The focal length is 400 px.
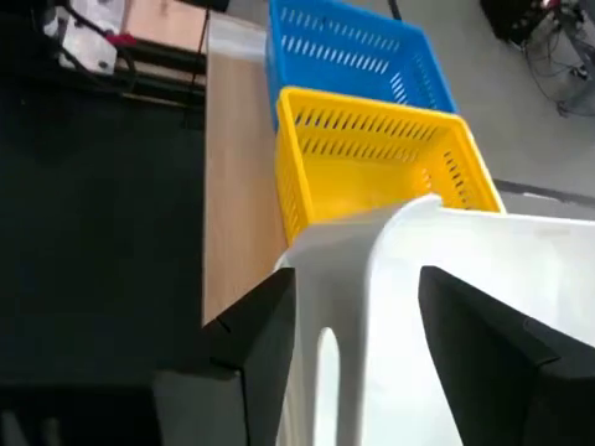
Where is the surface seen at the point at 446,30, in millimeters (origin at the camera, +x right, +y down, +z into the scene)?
(968, -1249, 2536)

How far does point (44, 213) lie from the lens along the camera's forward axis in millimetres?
374

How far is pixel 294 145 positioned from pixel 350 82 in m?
0.180

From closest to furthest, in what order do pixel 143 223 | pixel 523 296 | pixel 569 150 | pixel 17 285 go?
pixel 523 296
pixel 17 285
pixel 143 223
pixel 569 150

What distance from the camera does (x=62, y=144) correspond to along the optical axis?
41.0 centimetres

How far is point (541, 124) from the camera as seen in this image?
2.384 metres

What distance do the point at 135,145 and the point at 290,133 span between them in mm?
263

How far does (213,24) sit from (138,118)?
0.152 m

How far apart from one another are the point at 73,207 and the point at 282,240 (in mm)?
225

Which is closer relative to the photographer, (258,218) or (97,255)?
(258,218)

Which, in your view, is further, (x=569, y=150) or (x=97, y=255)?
(x=569, y=150)

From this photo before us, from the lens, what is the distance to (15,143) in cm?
39.4

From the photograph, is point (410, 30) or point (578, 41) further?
point (578, 41)

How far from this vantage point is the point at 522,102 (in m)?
2.437

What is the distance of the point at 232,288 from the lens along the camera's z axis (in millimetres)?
247

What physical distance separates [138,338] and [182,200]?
0.144 metres

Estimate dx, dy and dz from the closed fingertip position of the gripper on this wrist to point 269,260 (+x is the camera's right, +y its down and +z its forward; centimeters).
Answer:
(-3.7, 0.6, 15.6)

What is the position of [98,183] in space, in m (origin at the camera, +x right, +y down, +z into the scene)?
(-0.190, -0.038, 0.403)

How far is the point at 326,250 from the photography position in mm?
128

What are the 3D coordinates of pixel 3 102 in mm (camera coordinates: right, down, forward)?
(-282, -117, 410)

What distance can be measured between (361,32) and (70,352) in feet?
1.184

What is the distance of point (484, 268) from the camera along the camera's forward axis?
177 mm

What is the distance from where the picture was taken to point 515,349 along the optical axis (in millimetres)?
63

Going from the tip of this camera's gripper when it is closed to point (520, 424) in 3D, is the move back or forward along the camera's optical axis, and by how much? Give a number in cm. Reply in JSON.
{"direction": "back", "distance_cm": 4.6}

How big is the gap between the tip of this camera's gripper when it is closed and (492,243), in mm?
97

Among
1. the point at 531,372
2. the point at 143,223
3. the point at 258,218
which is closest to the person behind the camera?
the point at 531,372

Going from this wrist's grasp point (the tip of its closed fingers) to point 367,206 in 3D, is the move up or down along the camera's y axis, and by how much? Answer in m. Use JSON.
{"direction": "up", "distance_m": 0.032}
